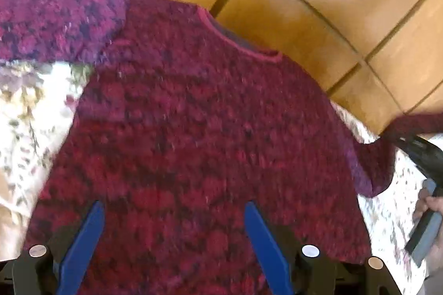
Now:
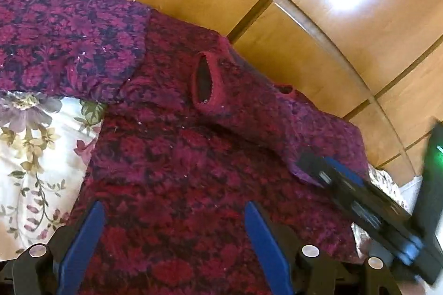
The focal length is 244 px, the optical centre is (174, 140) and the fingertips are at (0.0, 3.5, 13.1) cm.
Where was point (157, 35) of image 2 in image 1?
[137, 8]
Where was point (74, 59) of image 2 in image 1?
[62, 29]
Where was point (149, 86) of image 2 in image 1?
[130, 46]
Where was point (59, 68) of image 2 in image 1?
[50, 37]
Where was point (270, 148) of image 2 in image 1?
[253, 99]
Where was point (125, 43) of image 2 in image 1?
[108, 15]
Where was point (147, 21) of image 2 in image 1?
out of view
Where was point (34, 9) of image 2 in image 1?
out of view
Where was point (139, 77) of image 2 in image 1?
[120, 40]
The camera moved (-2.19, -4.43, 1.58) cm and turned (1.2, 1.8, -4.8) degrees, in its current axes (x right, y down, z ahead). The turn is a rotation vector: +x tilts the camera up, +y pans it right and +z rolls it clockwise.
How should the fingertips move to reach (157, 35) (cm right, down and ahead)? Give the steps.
In image 1: (137, 8)
Lens distortion: too large to triangulate
Depth ≈ 25.8 cm
Right of the camera ≈ -2.0 cm
Down from the camera ≈ -11.9 cm
Offset = (right, down, depth) − fingertips = (-2.0, -11.9, 25.8) − (0.0, 3.5, 13.1) = (-2.0, -15.4, 12.7) cm
Between the fingers? no
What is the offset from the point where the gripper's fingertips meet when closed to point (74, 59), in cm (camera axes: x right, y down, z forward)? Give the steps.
In image 1: (62, 29)
Lens distortion: too large to triangulate
Depth ≈ 18.2 cm
Right of the camera ≈ -8.3 cm
Down from the camera ≈ -6.7 cm
Offset = (right, down, depth) − fingertips = (-8.3, -6.7, 18.2) − (0.0, 3.5, 13.1) = (-8.3, -10.2, 5.1) cm
Between the fingers? no
